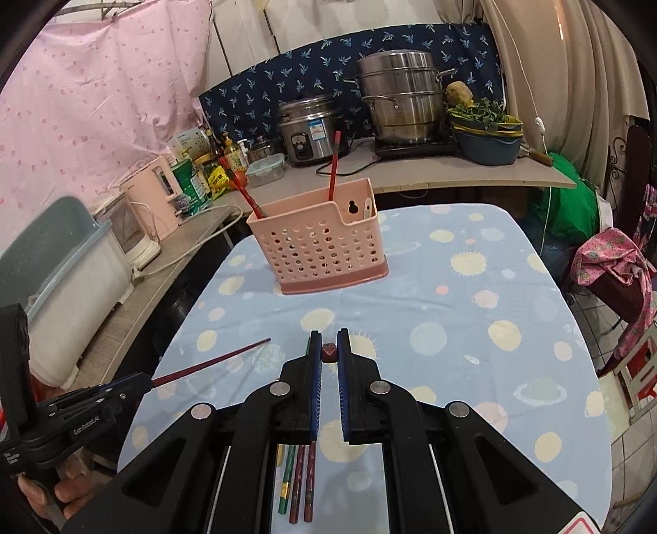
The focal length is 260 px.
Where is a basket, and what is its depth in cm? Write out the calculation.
Position in the image: (318, 243)
Edge pixels: (264, 255), (378, 226)
Apparent size = sqrt((378 - 264)^2 + (255 - 226)^2) = 118 px
Real size: about 18.0 cm
Distance from the camera = focal length * real size / apparent size = 260 * 18.0 / 118 = 39.7 cm
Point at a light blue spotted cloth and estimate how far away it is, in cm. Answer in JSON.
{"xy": [468, 318], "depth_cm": 29.5}
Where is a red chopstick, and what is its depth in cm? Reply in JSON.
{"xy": [336, 143], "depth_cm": 34.3}
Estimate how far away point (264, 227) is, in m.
0.353
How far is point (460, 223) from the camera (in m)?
0.459
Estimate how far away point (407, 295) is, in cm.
35.6
